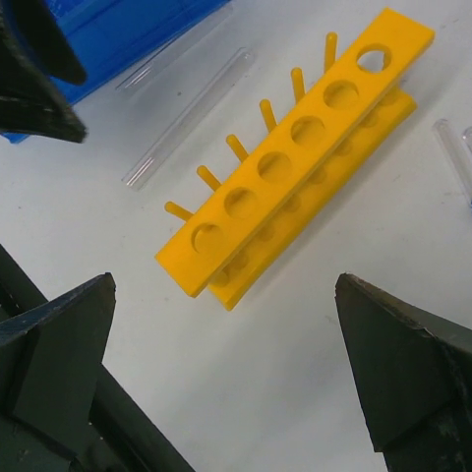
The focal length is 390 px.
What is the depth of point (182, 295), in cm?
34.8
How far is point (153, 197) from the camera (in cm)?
38.1
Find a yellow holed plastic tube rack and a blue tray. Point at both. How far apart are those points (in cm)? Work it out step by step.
Yellow holed plastic tube rack: at (257, 210), depth ~ 25.0 cm
Blue tray: at (110, 33), depth ~ 38.4 cm
Difference in the image plane ~ 23.3 cm
Depth difference = 38.4 - 25.0 = 13.4 cm
Straight-line distance = sqrt(difference in the image plane**2 + depth difference**2) = sqrt(23.3**2 + 13.4**2) = 26.9 cm
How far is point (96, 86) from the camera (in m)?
0.43
